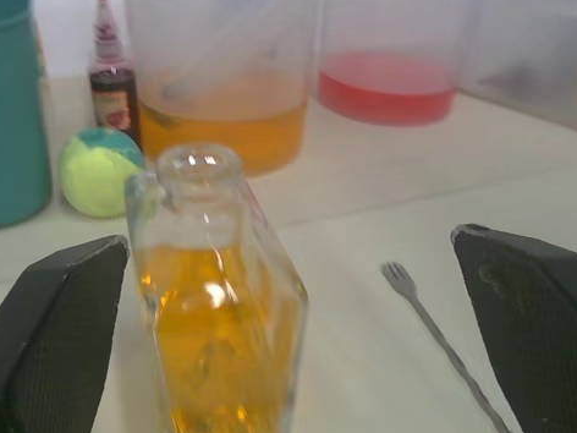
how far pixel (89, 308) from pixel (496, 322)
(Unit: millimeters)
70 mm
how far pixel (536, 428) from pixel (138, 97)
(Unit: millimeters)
392 mm
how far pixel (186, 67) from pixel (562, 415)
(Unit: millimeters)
355 mm
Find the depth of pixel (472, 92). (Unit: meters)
0.624 m
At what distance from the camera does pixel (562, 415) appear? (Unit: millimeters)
72 mm
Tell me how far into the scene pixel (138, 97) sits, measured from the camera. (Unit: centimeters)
40.7 cm
